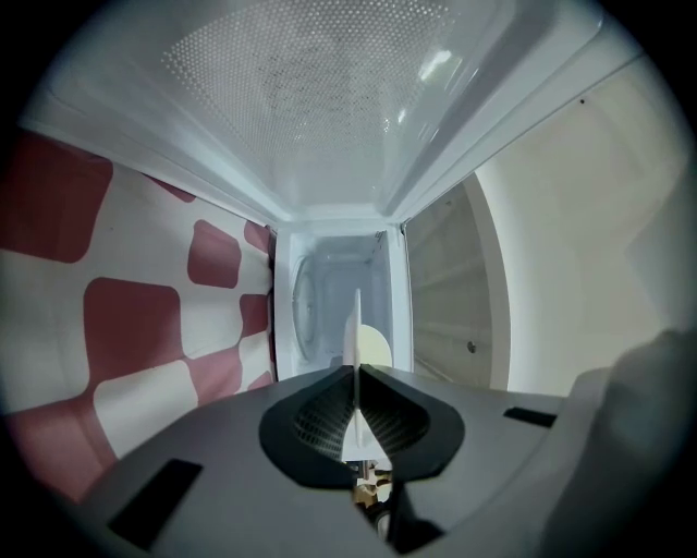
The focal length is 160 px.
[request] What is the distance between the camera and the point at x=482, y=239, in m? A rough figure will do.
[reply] 1.23 m, roughly.
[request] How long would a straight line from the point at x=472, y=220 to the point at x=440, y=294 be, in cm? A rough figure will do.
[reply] The distance is about 215 cm.
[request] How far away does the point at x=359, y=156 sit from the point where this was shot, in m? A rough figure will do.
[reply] I'd estimate 0.13 m.
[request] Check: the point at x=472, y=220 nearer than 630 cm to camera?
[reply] Yes.
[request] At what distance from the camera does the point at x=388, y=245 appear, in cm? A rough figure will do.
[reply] 29 cm.
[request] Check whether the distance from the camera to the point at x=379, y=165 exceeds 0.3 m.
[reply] No.
